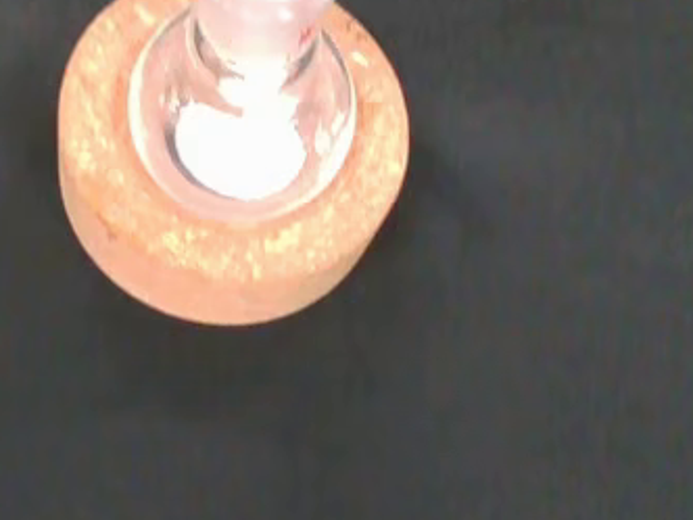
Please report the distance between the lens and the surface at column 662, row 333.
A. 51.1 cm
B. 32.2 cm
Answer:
B.
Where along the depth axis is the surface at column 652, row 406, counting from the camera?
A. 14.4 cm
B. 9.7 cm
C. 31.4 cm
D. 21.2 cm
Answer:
C.
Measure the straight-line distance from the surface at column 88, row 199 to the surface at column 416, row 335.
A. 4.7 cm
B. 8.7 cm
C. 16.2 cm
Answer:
B.
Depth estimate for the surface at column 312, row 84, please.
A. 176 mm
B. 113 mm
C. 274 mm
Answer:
C.
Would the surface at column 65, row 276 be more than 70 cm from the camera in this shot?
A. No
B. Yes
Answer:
A.
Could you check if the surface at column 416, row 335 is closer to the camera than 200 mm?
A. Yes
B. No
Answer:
B.
